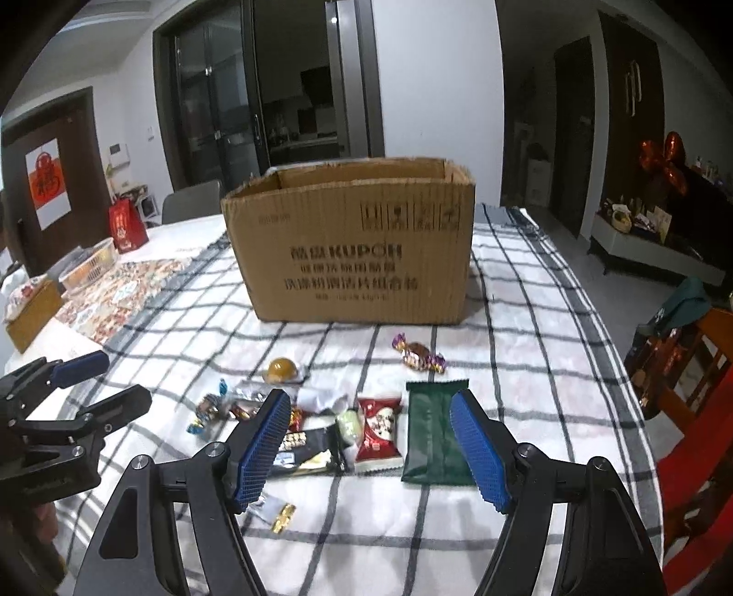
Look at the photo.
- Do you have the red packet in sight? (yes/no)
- Yes
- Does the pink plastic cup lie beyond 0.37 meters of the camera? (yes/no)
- This photo doesn't show any pink plastic cup.
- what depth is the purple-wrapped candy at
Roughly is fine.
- 0.25 meters
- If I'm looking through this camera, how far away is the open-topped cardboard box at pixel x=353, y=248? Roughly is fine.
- 0.24 meters
